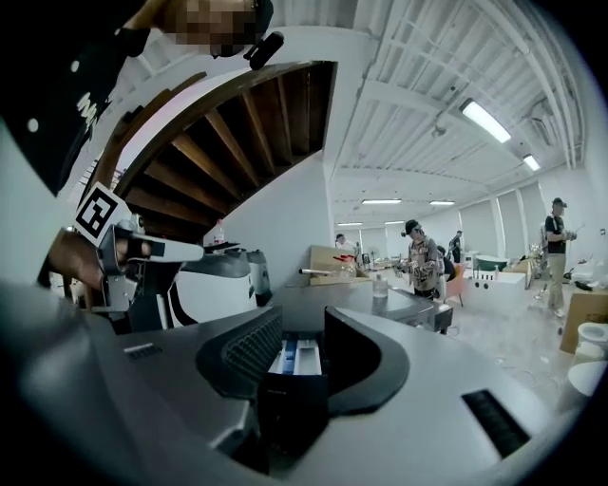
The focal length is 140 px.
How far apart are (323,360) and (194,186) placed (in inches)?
63.60

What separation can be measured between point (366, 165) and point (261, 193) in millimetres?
2062

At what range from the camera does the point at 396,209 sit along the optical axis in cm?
409.3

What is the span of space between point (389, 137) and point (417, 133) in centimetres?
43.3

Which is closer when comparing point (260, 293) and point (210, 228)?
point (260, 293)

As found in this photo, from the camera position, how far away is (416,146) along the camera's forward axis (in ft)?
5.791

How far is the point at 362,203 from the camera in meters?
3.748

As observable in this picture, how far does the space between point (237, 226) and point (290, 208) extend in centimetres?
74.7

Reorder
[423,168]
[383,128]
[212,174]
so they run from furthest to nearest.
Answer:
[423,168] → [383,128] → [212,174]

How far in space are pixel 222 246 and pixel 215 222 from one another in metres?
1.367

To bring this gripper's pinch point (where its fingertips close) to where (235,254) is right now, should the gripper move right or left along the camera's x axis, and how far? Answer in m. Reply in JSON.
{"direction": "left", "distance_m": 0.351}

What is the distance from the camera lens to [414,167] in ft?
7.852

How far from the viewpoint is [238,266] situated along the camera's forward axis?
66.2cm

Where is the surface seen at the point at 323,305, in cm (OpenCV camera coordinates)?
(7.4, 26.5, 54.1)

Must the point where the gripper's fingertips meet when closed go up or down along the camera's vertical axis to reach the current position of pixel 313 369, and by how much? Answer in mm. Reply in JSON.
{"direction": "down", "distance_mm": 237}

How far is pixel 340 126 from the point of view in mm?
1314

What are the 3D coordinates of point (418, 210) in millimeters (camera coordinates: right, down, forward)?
(3767, -965, 3980)

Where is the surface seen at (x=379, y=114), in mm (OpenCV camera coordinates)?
(912, -1534, 1300)

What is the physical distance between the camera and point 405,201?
3.820 m

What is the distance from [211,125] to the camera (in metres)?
0.715

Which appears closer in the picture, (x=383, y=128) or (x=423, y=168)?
(x=383, y=128)

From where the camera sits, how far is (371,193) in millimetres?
3652

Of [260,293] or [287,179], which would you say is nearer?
[260,293]

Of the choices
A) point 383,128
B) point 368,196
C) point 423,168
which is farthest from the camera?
point 368,196

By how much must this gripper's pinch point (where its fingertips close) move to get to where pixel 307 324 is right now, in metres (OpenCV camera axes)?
(0.014, 0.204, 0.288)

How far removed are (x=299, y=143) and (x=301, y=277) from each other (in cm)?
171.7

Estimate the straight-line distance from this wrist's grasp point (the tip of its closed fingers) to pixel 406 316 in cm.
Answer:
43.3
